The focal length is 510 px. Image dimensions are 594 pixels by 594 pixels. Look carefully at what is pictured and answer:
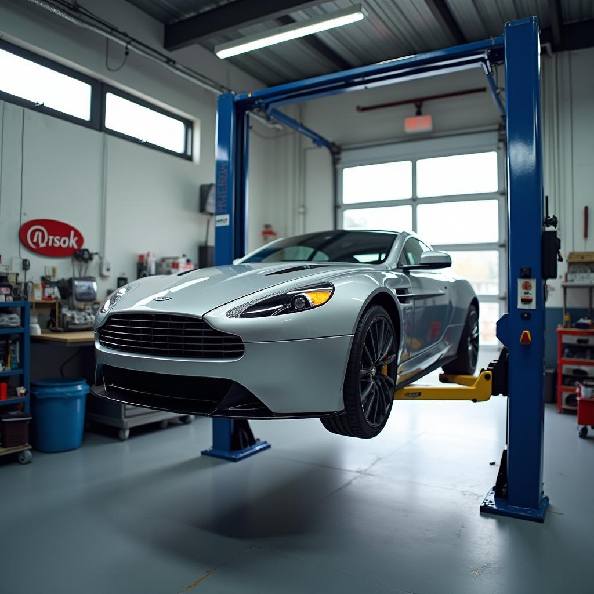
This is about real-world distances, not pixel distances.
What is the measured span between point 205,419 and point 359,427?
3.31 metres

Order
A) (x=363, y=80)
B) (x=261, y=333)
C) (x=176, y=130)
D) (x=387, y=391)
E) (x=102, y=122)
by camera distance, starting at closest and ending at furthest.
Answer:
1. (x=261, y=333)
2. (x=387, y=391)
3. (x=363, y=80)
4. (x=102, y=122)
5. (x=176, y=130)

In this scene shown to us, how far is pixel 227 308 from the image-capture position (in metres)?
1.98

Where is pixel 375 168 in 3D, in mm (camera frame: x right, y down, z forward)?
(1239, -2025, 8055)

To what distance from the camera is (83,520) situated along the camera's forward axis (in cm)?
267

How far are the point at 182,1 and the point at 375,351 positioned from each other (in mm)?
5454

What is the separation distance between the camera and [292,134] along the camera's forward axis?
862 centimetres

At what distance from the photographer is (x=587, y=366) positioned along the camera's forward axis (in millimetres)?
5469

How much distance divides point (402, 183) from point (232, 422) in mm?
5276

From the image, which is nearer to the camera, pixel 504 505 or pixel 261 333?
pixel 261 333

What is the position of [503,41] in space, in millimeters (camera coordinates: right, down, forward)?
(1131, -1397, 2795)

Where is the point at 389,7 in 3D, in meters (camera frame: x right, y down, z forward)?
(1.10, -3.44, 6.08)

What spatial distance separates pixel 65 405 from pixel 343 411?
280 cm

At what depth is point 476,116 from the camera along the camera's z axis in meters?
7.29

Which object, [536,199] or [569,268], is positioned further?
[569,268]

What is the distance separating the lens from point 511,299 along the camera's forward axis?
9.18 feet

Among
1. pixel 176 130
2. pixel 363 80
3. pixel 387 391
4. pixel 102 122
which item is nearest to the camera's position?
pixel 387 391

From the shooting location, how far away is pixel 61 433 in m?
3.95

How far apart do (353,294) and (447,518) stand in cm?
144

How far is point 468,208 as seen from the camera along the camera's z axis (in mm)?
7391

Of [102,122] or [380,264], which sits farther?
[102,122]

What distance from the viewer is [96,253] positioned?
5.41m

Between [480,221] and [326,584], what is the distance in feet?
20.5
